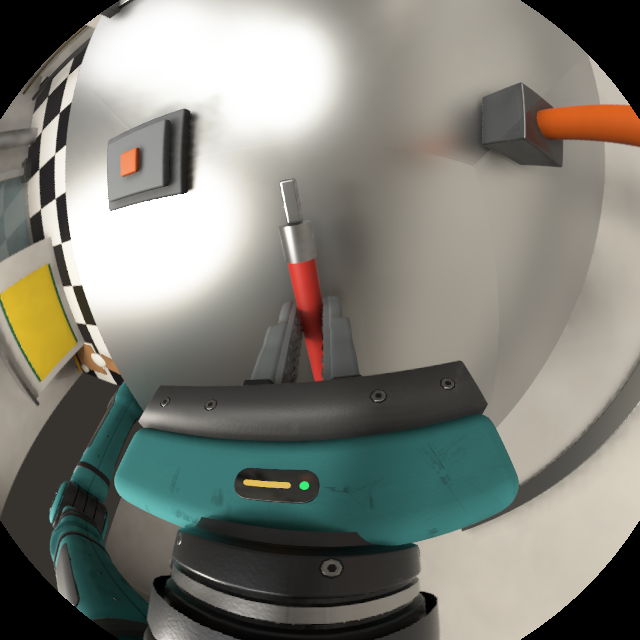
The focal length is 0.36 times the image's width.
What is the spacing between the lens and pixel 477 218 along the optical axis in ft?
0.458

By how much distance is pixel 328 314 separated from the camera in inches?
4.95

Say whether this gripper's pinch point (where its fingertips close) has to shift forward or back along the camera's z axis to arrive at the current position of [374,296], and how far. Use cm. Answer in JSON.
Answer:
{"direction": "forward", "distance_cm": 2.7}

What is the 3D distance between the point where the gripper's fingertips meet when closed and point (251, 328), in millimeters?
73

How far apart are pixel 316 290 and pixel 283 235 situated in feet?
0.120

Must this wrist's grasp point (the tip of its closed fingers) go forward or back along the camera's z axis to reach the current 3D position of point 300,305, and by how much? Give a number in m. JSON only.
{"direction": "back", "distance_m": 0.018}

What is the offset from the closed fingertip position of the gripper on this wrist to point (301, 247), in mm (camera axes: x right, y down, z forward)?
(-5, -32, -39)

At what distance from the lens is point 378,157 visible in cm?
12.4

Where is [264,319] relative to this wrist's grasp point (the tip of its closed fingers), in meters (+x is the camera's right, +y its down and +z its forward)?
(-0.043, 0.005, 0.039)

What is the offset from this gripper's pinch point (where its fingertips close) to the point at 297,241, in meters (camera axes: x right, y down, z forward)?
(-0.007, -0.034, -0.041)

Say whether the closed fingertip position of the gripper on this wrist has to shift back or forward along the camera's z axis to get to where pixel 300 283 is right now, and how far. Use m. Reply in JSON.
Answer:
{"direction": "back", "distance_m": 0.027}

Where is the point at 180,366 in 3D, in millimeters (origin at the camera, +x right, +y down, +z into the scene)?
(-163, 54, 227)

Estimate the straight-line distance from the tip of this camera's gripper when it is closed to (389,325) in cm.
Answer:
7.8

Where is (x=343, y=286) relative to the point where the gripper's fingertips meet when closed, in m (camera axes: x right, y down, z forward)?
(0.023, -0.020, 0.023)

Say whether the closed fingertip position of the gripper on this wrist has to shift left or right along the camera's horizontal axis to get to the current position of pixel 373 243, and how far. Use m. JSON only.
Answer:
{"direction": "right", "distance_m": 0.044}

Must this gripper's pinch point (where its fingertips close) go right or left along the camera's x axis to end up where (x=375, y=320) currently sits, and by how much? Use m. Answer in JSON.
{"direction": "right", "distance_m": 0.052}

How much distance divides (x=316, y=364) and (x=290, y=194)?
0.110 meters

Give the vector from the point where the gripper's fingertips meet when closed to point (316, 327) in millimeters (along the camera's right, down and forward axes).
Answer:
(2, 10, -12)

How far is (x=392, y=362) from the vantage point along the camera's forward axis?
0.708ft
